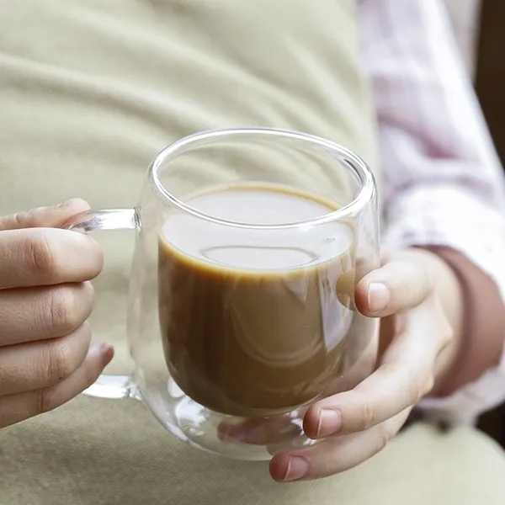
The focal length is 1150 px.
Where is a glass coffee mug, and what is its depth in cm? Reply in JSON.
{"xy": [246, 287], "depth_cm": 35.7}
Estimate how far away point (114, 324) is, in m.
0.45
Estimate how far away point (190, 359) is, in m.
0.38
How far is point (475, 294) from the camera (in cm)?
51.2
